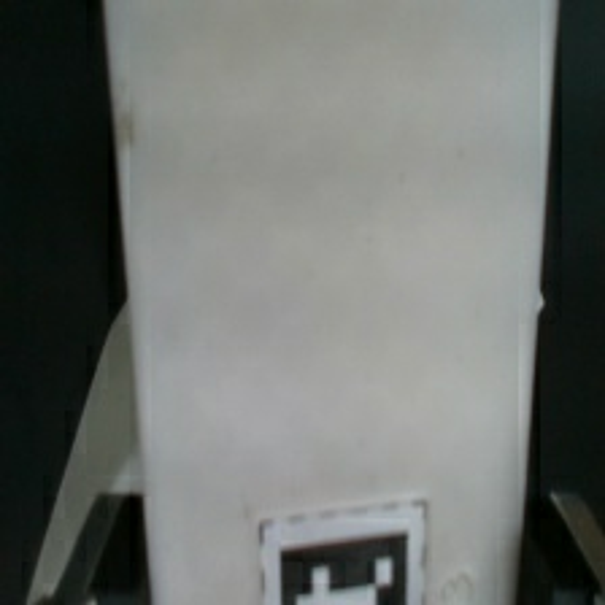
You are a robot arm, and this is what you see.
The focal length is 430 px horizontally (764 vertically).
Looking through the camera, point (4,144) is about 19.6 centimetres away.
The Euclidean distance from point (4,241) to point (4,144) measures 2.5 centimetres.
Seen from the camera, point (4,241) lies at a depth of 20.1 centimetres.
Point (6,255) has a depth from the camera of 20.2 centimetres.
